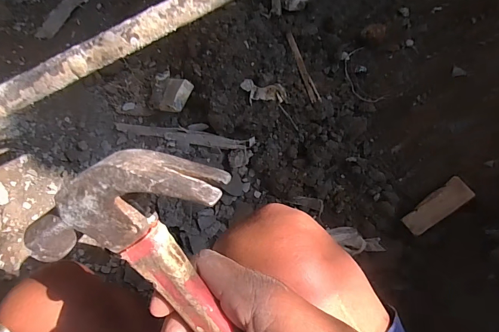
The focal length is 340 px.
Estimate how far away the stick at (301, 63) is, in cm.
64.2
